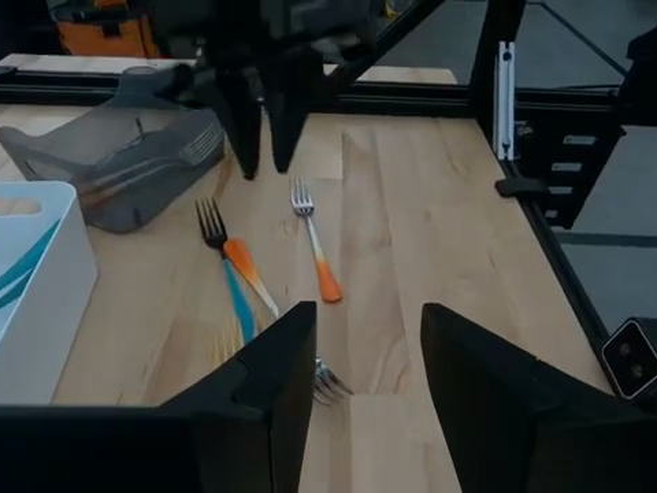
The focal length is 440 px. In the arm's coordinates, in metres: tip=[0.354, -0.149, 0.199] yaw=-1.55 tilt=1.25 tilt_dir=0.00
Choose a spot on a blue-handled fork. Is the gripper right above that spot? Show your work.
Blue-handled fork: pixel (223, 260)
Spot straight below the gripper: below the image
Gap right in the image ≈ -0.101 m
Gap up in the image ≈ 0.239 m
Image right, in the arm's axes = (cos(yaw), sin(yaw)) = (cos(-1.55), sin(-1.55)) = (0.021, -1.000)
Image up, in the arm's axes = (-sin(yaw), cos(yaw)) = (1.000, 0.021)
Move = gap right × image right + gap up × image up = -0.101 × (0.021, -1.000) + 0.239 × (1.000, 0.021) = (0.237, 0.106) m
Target = tip + move = (0.354, -0.149) + (0.237, 0.106) = (0.591, -0.043) m
Distance to move = √(0.237² + 0.106²) = 0.260 m
Lined up (within 0.02 m)? 0.260 ≥ 0.02, so no
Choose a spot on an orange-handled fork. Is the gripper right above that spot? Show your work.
Orange-handled fork: pixel (315, 247)
Spot straight below the gripper: below the image
Gap right in the image ≈ -0.019 m
Gap up in the image ≈ 0.260 m
Image right, in the arm's axes = (cos(yaw), sin(yaw)) = (cos(-1.55), sin(-1.55)) = (0.021, -1.000)
Image up, in the arm's axes = (-sin(yaw), cos(yaw)) = (1.000, 0.021)
Move = gap right × image right + gap up × image up = -0.019 × (0.021, -1.000) + 0.260 × (1.000, 0.021) = (0.260, 0.024) m
Target = tip + move = (0.354, -0.149) + (0.260, 0.024) = (0.614, -0.125) m
Distance to move = √(0.260² + 0.024²) = 0.261 m
Lined up (within 0.02 m)? 0.261 ≥ 0.02, so no
